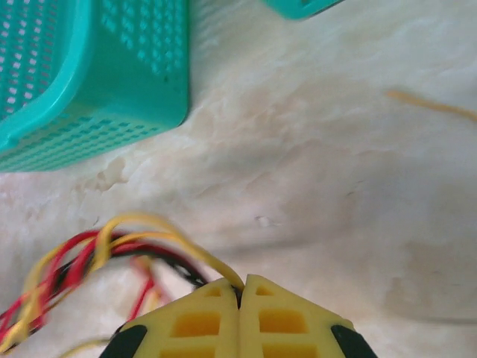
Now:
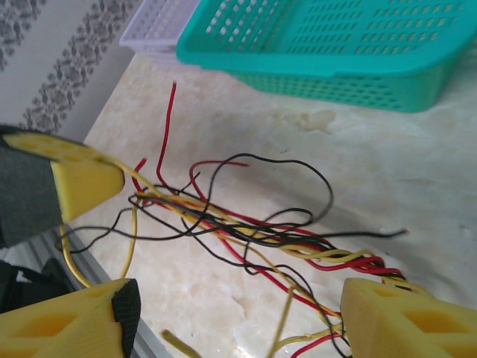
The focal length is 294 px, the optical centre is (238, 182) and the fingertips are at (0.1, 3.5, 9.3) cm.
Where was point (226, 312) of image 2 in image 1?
out of view
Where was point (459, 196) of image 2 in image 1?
[243, 188]
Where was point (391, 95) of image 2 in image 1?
[131, 124]
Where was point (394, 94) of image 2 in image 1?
[130, 122]
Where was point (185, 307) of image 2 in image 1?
out of view
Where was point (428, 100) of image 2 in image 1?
[181, 108]
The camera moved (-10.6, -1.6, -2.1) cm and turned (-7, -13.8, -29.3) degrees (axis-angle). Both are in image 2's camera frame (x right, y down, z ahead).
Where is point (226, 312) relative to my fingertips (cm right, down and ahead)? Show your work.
Match in image 1: out of view, so can't triangulate
Depth: about 27.3 cm
Right of the camera = (x - centre x) * depth / focal length = (226 - 238) * 27.3 / 294 = -1.1 cm
Down from the camera = (y - centre y) * depth / focal length = (312 - 182) * 27.3 / 294 = 12.1 cm
From the fingertips = (right, down, depth) - fingertips = (-1.1, 12.1, 27.3) - (0.1, 3.5, 9.3) = (-1.2, 8.6, 18.0) cm
Between the fingers? no
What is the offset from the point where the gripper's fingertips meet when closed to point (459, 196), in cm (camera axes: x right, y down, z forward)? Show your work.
Match in image 1: (243, 188)
Lens distortion: small
Corrected for the turn = (243, 188) rotated by (7, 13.8, 29.3) degrees = (318, 173)
Disparity in x = 318 - 459 = -141 px
Pixels from centre = 318 - 238 = 80 px
Depth = (focal length * move right - pixels from centre * move ahead) / disparity = (294 * (-10.6) - 80 * (-2.1)) / (-141) = (-3116.4 - (-168)) / (-141) = -2948.4 / (-141) = 20.9 cm
Right of the camera: about 15.9 cm
Down from the camera: about 1.0 cm
From the fingertips = (right, down, depth) - fingertips = (15.9, 1.0, 20.9) - (0.1, 3.5, 9.3) = (15.8, -2.5, 11.6) cm
Between the fingers? no
